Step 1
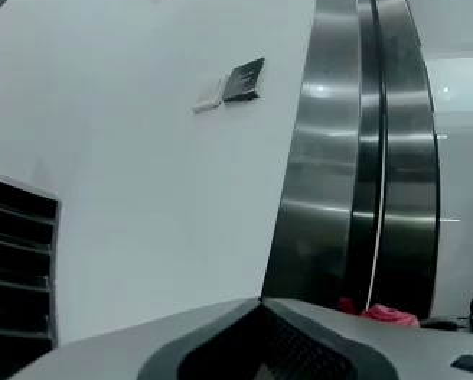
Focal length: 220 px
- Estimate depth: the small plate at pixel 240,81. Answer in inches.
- 15.5 inches
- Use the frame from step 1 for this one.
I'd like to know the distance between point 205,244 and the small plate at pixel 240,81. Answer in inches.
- 12.0 inches
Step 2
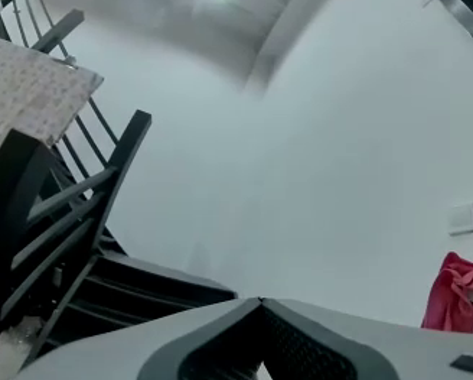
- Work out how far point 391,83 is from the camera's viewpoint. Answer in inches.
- 33.1 inches
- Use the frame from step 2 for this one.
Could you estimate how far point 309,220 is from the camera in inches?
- 47.4 inches
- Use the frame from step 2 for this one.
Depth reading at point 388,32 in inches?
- 36.0 inches
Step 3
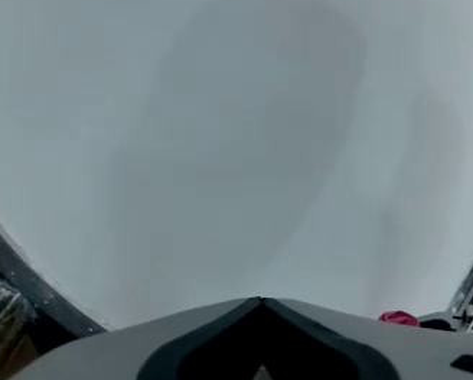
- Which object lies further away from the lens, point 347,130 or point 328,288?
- point 328,288
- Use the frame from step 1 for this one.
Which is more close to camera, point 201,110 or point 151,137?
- point 201,110
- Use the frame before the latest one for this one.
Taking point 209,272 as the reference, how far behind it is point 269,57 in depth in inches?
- 44.4 inches
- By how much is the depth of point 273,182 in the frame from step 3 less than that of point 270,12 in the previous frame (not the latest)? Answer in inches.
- 126.1 inches
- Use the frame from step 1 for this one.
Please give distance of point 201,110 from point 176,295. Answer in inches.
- 14.8 inches
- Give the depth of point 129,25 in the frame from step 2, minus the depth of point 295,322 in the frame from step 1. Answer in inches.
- 126.0 inches
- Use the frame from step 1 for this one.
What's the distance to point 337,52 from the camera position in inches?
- 8.9 inches
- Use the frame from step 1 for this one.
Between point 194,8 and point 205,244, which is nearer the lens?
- point 205,244
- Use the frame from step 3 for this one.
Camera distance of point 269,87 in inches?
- 7.9 inches
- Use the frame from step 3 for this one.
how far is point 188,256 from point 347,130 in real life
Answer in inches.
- 8.9 inches
